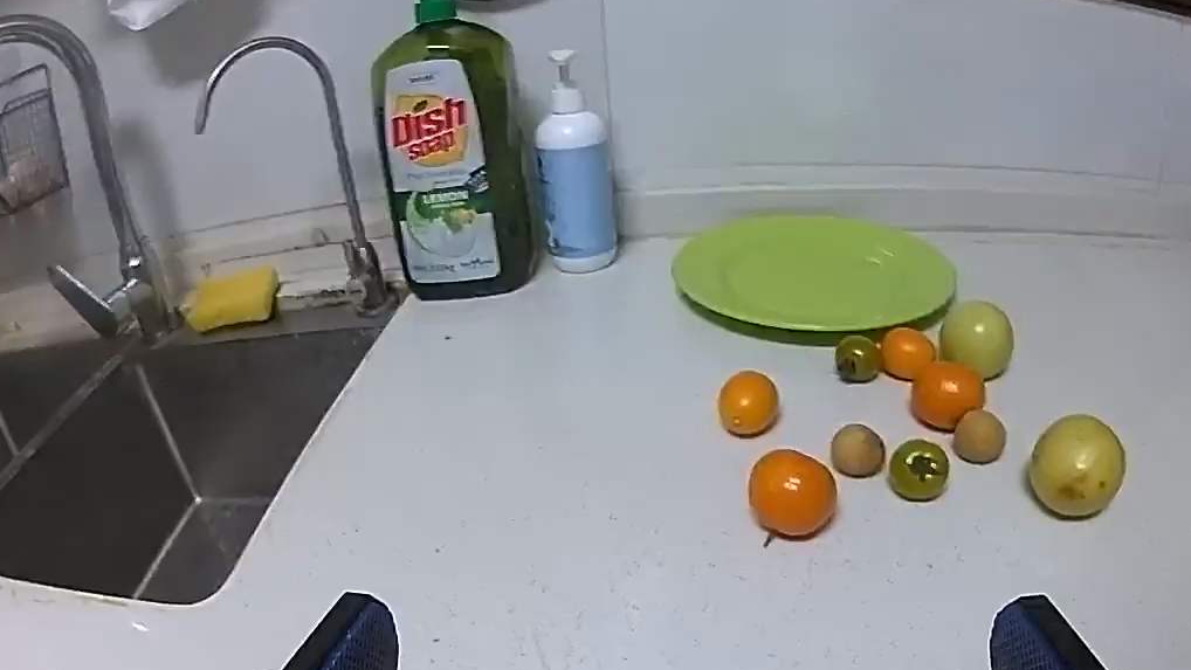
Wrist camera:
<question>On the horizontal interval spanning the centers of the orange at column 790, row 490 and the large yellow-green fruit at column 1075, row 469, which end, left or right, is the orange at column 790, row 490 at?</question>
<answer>left</answer>
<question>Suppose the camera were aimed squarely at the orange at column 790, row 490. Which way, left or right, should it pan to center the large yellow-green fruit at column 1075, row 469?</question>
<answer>right</answer>
